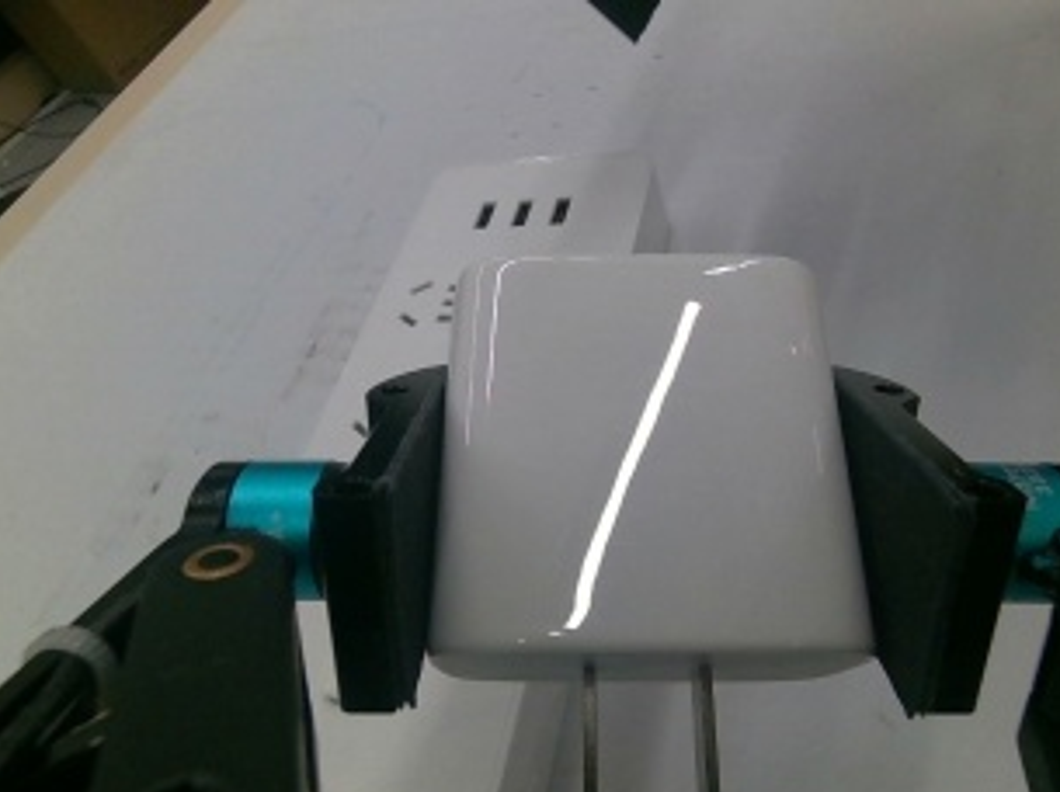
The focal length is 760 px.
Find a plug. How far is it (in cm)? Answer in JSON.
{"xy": [651, 536], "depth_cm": 9.0}
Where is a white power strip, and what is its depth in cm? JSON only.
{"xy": [436, 769], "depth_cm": 15.9}
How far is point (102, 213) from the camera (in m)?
0.421
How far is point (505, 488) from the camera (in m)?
0.094
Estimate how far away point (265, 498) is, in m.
0.082
